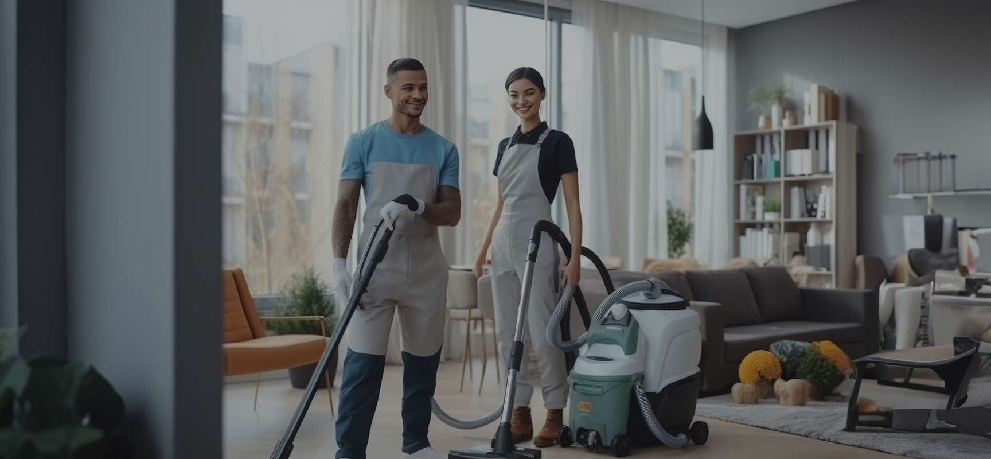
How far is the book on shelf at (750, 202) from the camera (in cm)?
809.4
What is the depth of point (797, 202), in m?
7.578
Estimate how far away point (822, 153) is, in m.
7.344
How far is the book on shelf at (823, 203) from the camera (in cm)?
735.5
